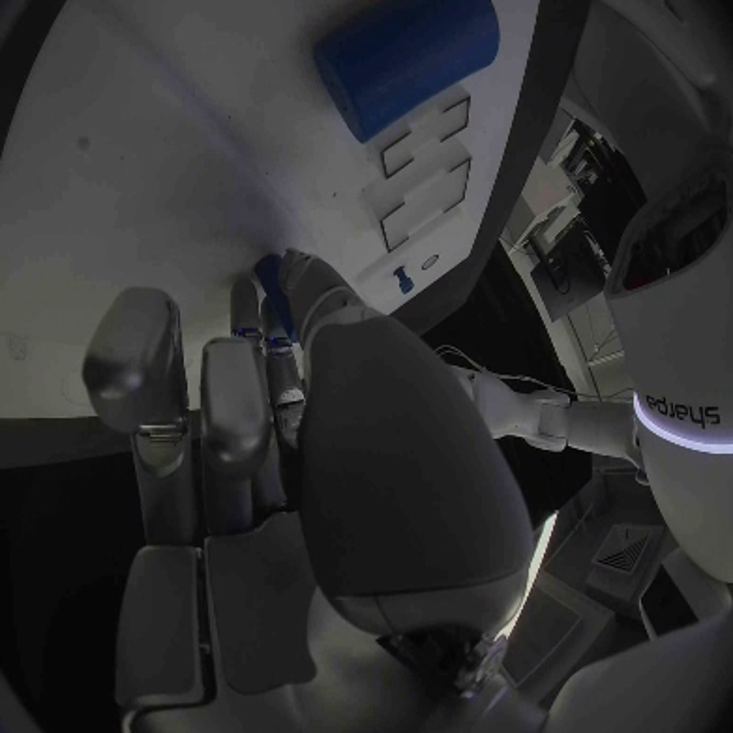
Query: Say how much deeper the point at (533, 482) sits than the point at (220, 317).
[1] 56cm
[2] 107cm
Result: 2
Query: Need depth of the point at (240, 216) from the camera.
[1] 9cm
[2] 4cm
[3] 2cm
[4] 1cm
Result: 1
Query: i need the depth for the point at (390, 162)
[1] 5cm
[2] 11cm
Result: 2
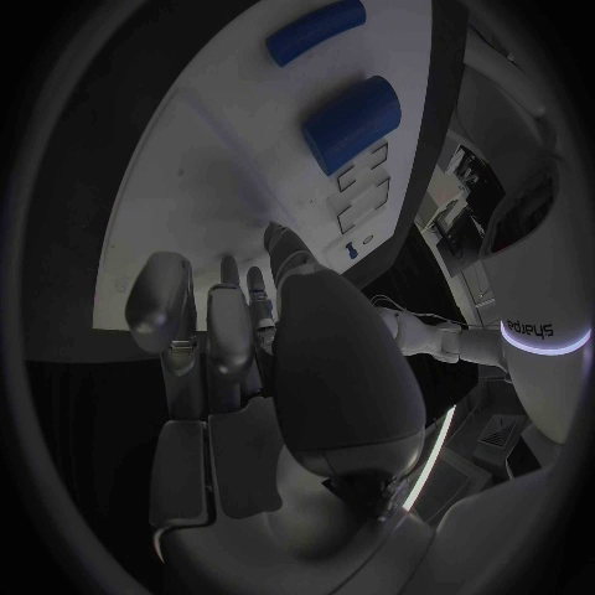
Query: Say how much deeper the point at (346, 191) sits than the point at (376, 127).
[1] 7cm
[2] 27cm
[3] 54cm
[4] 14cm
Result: 1
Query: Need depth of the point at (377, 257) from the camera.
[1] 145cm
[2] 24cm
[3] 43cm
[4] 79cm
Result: 3
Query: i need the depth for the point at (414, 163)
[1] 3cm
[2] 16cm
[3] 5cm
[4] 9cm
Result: 2
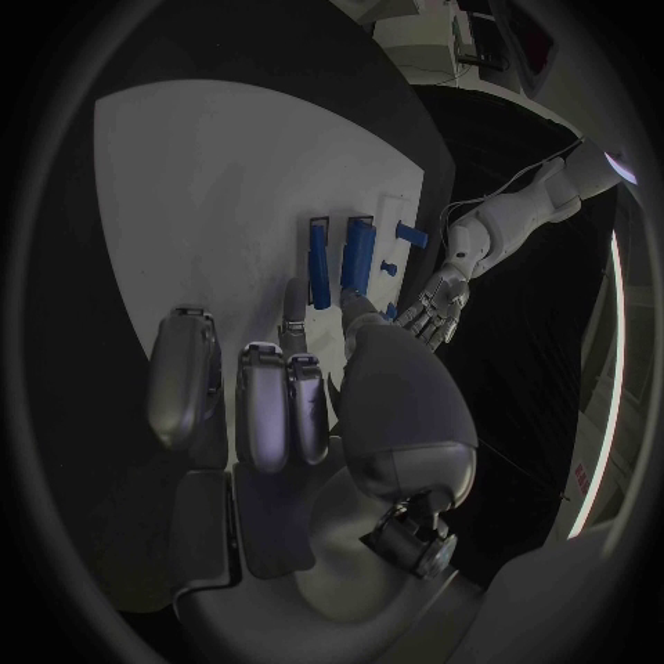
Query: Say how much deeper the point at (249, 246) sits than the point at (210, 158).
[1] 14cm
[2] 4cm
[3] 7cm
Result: 2
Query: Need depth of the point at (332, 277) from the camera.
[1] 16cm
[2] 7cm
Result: 1
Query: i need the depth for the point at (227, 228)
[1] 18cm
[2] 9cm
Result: 2
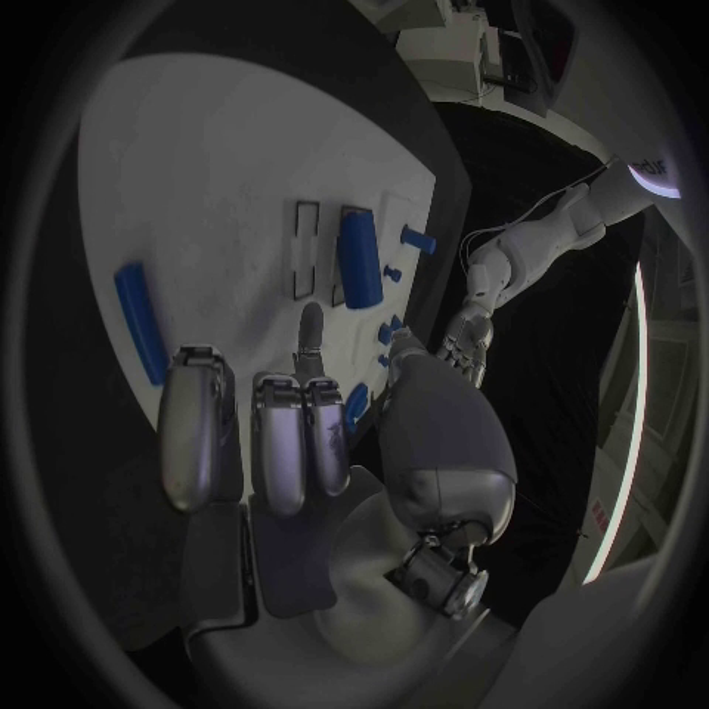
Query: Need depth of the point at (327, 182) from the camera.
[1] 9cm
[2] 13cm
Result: 2
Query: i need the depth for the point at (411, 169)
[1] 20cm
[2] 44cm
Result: 1
